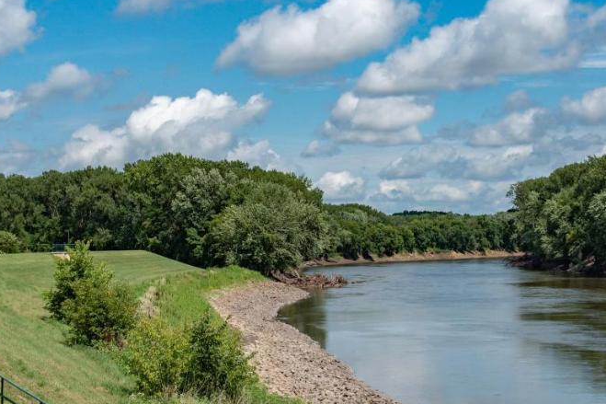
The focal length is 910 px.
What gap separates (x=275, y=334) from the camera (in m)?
52.3

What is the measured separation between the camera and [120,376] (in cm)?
2951

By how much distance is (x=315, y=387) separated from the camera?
34516mm

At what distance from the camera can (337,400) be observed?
105ft

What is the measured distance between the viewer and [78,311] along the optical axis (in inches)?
1415

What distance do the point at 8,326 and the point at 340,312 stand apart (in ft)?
130

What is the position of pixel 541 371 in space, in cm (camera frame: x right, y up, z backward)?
(1050, -748, -3981)

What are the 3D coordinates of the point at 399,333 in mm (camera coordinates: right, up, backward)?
(5862, -8015, -54804)

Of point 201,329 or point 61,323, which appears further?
point 61,323

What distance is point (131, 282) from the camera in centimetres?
6404

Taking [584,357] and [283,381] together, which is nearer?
[283,381]

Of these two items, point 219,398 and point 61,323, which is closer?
point 219,398

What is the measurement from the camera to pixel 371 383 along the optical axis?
3835 centimetres

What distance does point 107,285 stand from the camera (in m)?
37.5

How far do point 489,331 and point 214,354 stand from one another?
98.5 ft

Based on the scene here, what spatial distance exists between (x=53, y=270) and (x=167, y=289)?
8.10 meters

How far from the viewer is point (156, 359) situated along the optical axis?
89.2 feet

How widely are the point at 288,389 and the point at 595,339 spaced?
22672 mm

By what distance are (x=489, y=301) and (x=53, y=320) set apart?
46528mm

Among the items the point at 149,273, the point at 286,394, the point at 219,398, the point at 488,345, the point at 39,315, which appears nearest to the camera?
the point at 219,398

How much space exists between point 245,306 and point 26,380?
45.6 m

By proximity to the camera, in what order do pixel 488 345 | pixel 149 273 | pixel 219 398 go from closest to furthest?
pixel 219 398 < pixel 488 345 < pixel 149 273

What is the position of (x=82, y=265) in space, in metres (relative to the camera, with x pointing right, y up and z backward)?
(-9.38, -2.71, -38.19)
